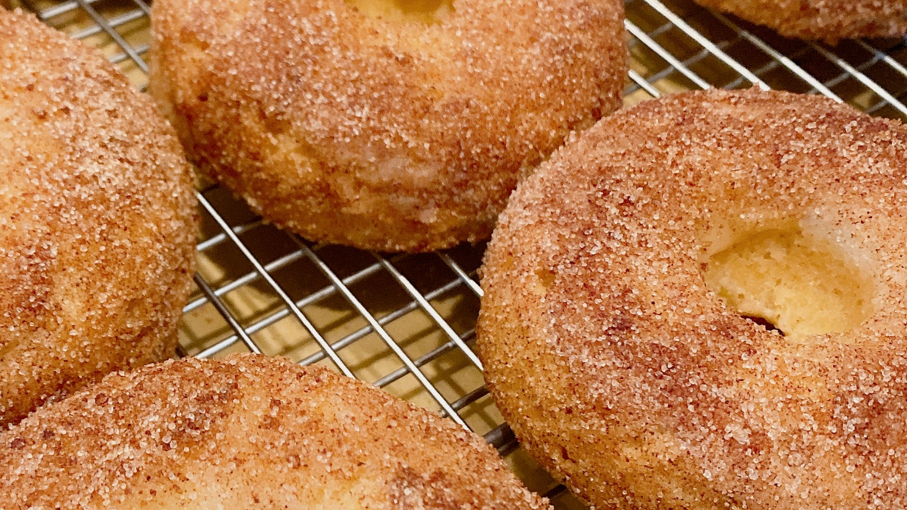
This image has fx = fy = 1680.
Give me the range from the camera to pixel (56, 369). 22.8cm, roughly.
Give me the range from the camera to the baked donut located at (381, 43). 25.7cm, roughly.
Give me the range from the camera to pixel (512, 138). 25.5cm, roughly.
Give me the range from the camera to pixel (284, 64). 25.3cm, roughly.
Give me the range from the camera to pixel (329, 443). 21.1cm, roughly.
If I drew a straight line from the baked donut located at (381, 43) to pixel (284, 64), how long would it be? Close to 1.6cm.
